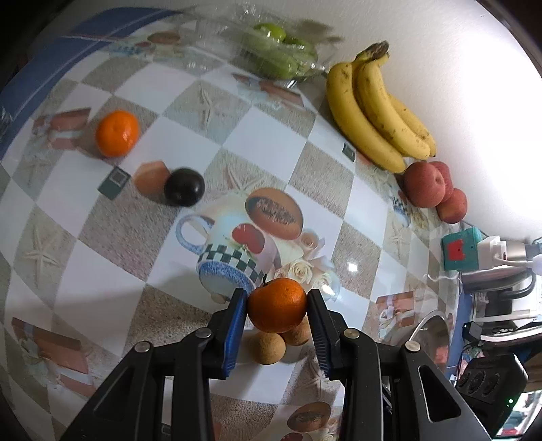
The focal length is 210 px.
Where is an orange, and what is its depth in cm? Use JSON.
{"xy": [277, 305], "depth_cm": 10.4}
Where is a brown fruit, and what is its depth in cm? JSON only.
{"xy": [452, 210], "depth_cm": 29.5}
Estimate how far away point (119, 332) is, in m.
0.102
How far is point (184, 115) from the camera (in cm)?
14.6
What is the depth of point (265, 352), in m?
0.124
